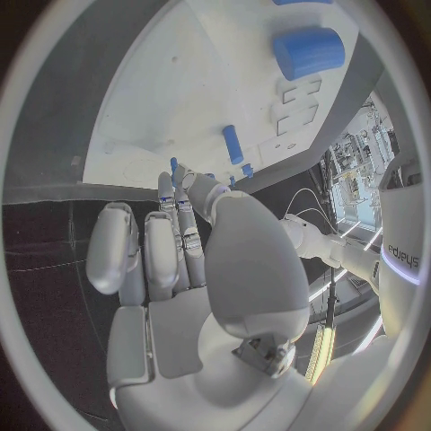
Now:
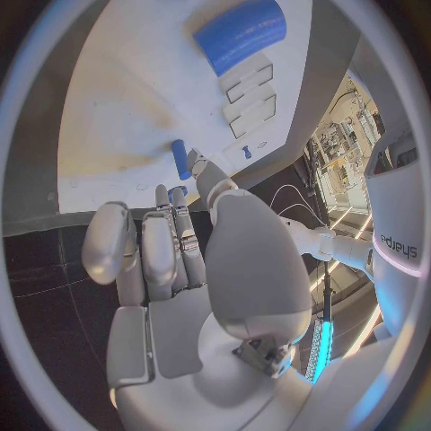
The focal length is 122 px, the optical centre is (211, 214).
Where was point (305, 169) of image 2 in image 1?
[320, 176]
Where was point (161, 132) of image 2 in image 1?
[217, 114]
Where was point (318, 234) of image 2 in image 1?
[330, 240]
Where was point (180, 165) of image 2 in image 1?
[233, 150]
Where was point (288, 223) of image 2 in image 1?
[304, 224]
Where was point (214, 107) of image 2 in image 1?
[266, 103]
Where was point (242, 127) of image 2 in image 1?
[285, 127]
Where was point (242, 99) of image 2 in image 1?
[293, 102]
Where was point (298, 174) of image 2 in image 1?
[313, 180]
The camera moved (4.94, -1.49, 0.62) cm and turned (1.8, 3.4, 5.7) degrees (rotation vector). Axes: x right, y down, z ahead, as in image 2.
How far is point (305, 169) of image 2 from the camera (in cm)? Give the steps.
In image 1: (320, 176)
Lens distortion: too large to triangulate
Depth by eye ≈ 64.8 cm
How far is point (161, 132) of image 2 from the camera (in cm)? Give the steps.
In image 1: (217, 114)
Lens distortion: too large to triangulate
Depth by eye ≈ 12.5 cm
